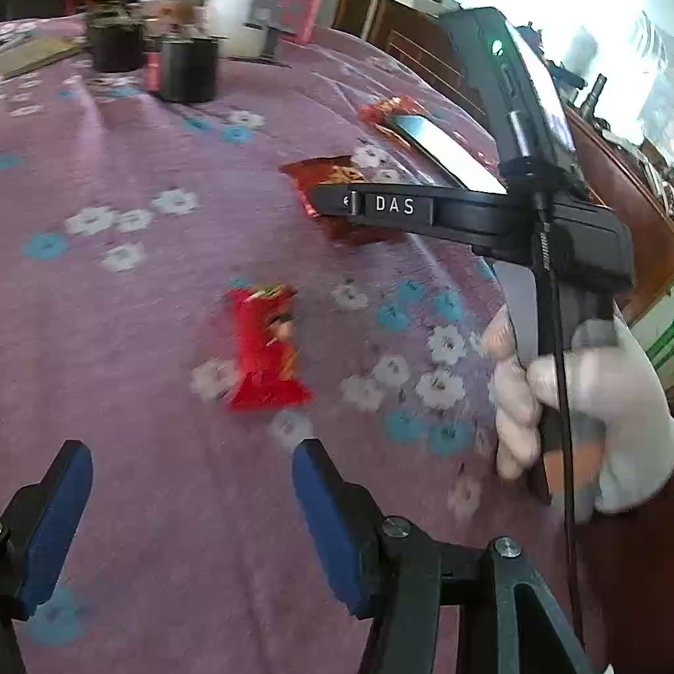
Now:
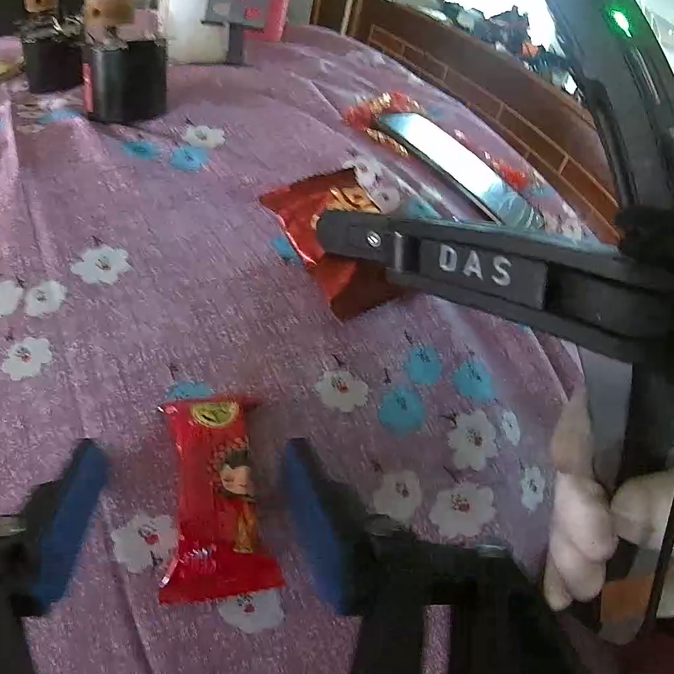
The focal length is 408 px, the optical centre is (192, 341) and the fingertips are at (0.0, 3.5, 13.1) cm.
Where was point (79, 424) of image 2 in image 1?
[167, 300]
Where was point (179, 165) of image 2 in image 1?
[229, 139]
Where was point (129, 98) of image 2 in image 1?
[189, 83]
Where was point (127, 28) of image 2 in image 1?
[190, 27]
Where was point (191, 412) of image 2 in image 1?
[249, 292]
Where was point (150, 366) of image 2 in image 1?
[217, 267]
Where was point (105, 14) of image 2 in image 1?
[173, 14]
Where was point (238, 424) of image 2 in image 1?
[283, 297]
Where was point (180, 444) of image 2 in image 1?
[241, 312]
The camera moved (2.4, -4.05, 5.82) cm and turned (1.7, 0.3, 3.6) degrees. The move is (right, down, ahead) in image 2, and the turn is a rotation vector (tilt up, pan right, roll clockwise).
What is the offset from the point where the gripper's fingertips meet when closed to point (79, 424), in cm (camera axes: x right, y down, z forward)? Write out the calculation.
In image 1: (167, 300)
Lens distortion: small
With the camera's turn undone = (167, 300) rotated by (-1.7, -0.3, -3.6) degrees = (163, 314)
Shift in y = 314 - 424 = -110 px
Pixels from centre = 314 - 341 = -27 px
Depth = (focal length · move down - pixels from centre · move ahead) / shift = (408 · (-4.05) - (-27) · 5.82) / (-110) = (-1652.4 - (-157.14)) / (-110) = -1495.26 / (-110) = 13.6 cm
Right of the camera ≈ -3.9 cm
Down from the camera ≈ 2.9 cm
From the fingertips = (right, down, depth) - fingertips = (-3.9, 2.9, 13.6) - (0.0, 3.5, 13.1) = (-3.9, -0.6, 0.5) cm
If I closed now, would that point be between the fingertips? maybe
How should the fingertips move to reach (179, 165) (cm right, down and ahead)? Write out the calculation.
In image 1: (229, 139)
Lens distortion: too large to triangulate
Depth ≈ 21.7 cm
Right of the camera ≈ -0.7 cm
Down from the camera ≈ -10.0 cm
From the fingertips = (right, down, depth) - fingertips = (-0.7, -10.0, 21.7) - (0.0, 3.5, 13.1) = (-0.7, -13.5, 8.6) cm
If I closed now, would that point be between the fingertips? no
